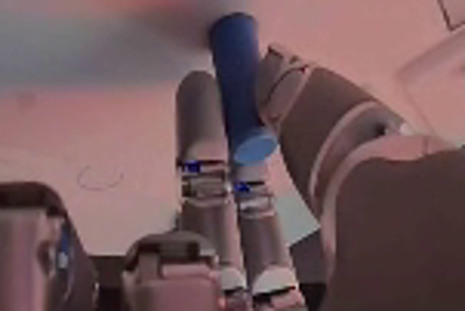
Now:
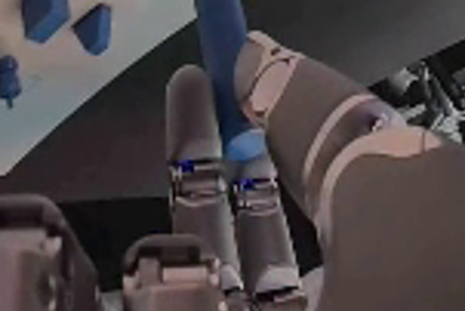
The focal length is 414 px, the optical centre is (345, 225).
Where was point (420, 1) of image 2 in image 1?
out of view
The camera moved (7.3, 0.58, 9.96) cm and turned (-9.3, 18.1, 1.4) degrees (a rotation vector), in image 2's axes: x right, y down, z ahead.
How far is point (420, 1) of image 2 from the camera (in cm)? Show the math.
Same point in image 1: out of view, so can't triangulate
Depth by eye ~ 43.8 cm
